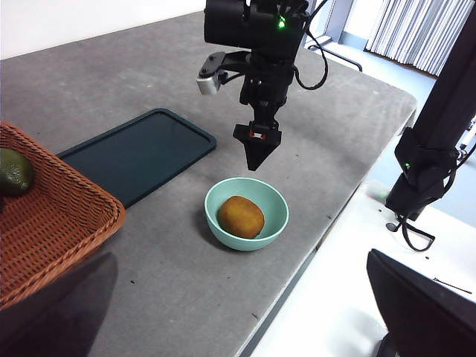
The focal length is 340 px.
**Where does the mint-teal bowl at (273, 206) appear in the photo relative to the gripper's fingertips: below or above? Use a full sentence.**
In the photo, the mint-teal bowl at (273, 206) is above the gripper's fingertips.

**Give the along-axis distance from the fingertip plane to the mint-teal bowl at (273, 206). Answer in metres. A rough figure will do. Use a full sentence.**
Looking down the gripper's axis, the fingertips are behind the mint-teal bowl at (273, 206) by 0.36 m.

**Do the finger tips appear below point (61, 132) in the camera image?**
Yes.

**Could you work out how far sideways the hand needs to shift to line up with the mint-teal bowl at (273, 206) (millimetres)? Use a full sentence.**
The lateral move that lines the hand up with the mint-teal bowl at (273, 206) is 44 mm to the right.

